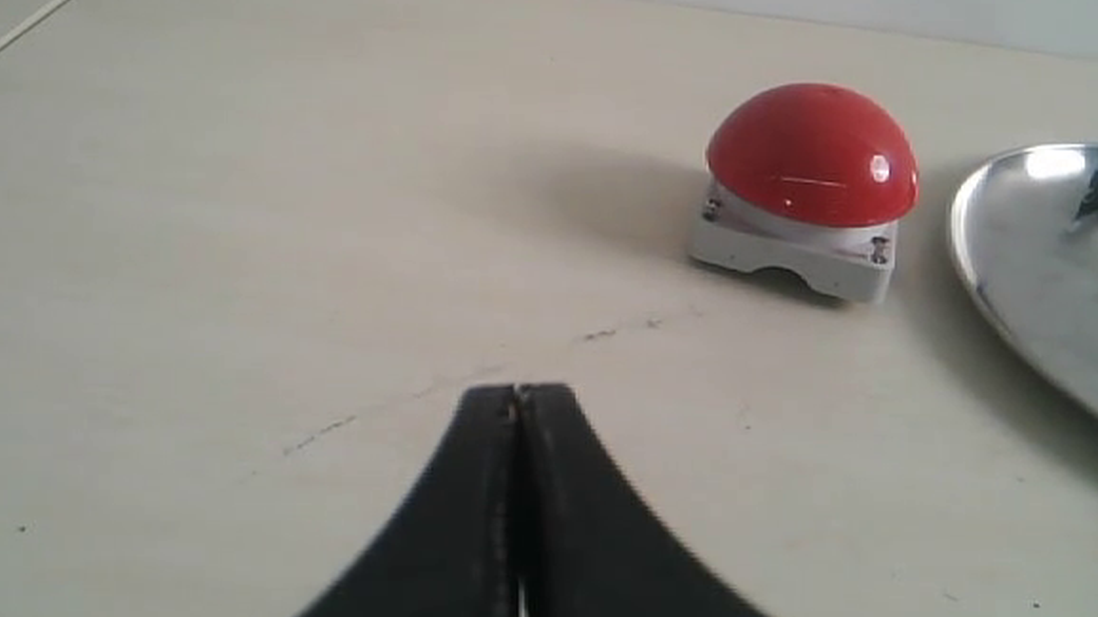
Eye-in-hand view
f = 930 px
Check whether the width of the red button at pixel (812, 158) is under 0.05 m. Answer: No
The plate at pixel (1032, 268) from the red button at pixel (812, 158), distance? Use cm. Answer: Around 13.4 cm
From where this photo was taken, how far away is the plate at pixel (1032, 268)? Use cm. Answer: Around 44.2 cm
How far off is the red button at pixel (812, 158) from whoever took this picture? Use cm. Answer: Around 39.8 cm
